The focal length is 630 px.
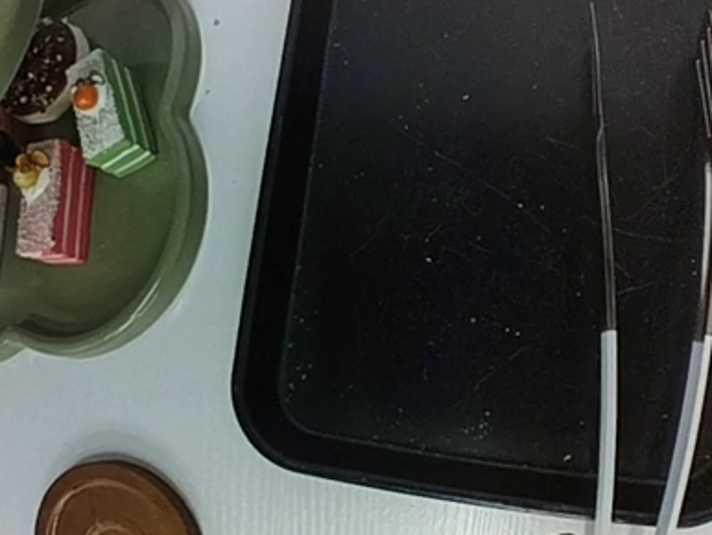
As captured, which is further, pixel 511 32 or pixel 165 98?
pixel 165 98

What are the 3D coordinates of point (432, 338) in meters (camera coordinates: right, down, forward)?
(0.035, 0.032, 0.289)

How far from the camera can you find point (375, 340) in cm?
29.5

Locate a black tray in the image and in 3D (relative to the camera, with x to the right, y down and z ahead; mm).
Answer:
[474, 96], at (60, -83, 302)

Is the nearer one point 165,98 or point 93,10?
point 165,98

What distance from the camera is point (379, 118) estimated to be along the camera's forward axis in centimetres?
31.2

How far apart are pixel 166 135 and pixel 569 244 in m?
0.211

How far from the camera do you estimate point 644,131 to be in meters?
0.279

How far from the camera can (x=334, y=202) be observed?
0.311 meters

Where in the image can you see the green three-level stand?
(152, 216)

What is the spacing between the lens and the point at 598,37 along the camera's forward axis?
0.291 m

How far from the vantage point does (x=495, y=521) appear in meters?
0.269

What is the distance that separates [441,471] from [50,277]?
24.5cm

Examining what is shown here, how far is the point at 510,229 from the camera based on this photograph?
0.945ft

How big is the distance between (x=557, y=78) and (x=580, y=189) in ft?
0.187

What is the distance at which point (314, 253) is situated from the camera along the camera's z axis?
309mm

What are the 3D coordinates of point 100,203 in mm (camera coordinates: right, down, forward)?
(-146, -37, 342)

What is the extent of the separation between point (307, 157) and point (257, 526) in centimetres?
18.6

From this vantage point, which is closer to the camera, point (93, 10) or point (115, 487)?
point (115, 487)
